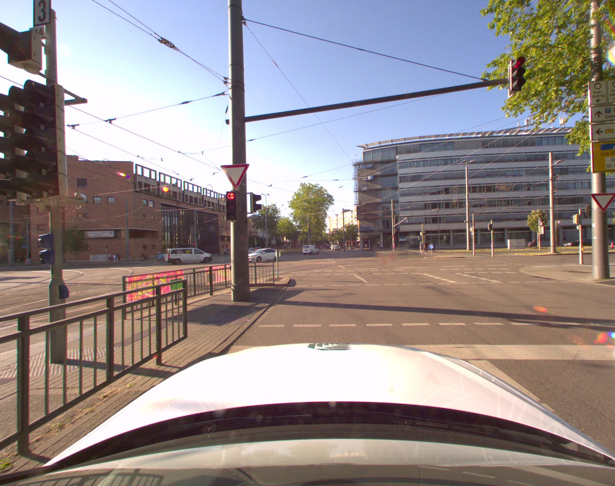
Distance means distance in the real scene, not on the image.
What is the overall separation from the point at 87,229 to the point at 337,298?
6558cm

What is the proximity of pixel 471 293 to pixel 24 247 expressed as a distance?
68369 mm

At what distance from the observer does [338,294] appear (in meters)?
8.15

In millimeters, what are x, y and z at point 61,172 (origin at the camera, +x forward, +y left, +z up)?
(3472, 3049, 866)

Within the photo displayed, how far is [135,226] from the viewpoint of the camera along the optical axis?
57.1m

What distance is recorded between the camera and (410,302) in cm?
673

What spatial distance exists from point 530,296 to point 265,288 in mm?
8368

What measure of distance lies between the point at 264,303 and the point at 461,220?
198ft

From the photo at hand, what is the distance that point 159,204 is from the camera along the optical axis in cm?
6355

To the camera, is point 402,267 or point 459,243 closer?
point 402,267

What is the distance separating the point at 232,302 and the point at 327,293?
9.56 ft

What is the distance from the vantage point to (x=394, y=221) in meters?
56.6

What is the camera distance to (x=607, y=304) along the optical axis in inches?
233

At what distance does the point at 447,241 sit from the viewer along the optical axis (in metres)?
61.6

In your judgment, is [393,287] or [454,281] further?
[454,281]

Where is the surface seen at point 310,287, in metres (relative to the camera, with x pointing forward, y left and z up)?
(9.78, -0.14, -1.64)

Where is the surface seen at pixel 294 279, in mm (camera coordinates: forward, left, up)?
(12427, 564, -1700)

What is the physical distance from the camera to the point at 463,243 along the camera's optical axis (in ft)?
186

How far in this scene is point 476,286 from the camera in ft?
29.2

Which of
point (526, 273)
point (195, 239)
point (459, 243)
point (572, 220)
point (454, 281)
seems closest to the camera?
point (454, 281)

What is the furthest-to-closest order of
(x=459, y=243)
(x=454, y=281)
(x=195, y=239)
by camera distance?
(x=195, y=239) > (x=459, y=243) > (x=454, y=281)

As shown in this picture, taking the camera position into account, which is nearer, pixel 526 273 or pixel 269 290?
pixel 269 290

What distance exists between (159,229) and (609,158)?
232 feet
